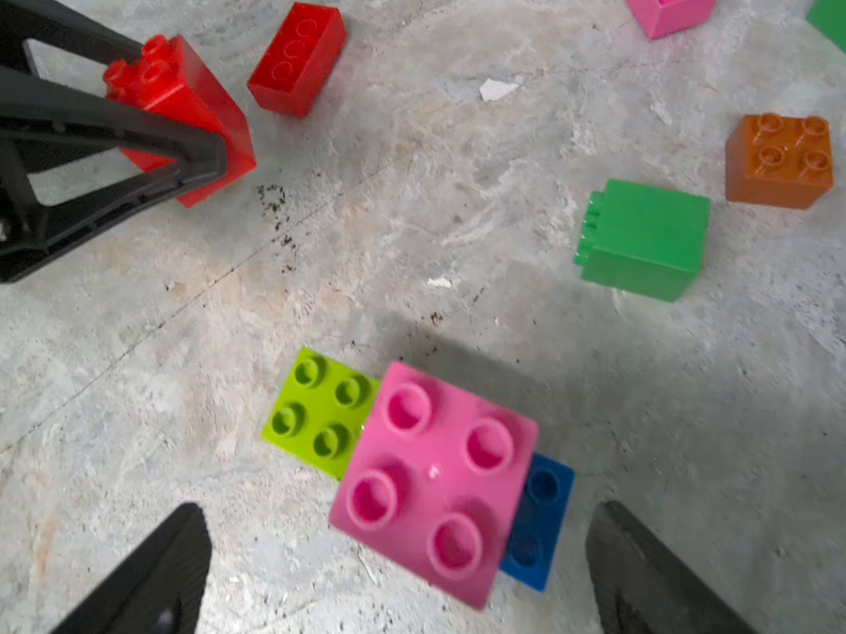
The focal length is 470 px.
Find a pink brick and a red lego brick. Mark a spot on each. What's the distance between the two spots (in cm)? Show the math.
Pink brick: at (433, 485), depth: about 8.9 cm
Red lego brick: at (298, 61), depth: about 27.6 cm
Offset in the image plane: about 16.1 cm
Depth offset = 27.6 - 8.9 = 18.7 cm
Distance = sqrt(offset in the image plane^2 + depth offset^2) = sqrt(16.1^2 + 18.7^2) = 24.7 cm
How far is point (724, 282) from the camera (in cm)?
20.6
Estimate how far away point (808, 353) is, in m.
0.190
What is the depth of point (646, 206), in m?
0.192
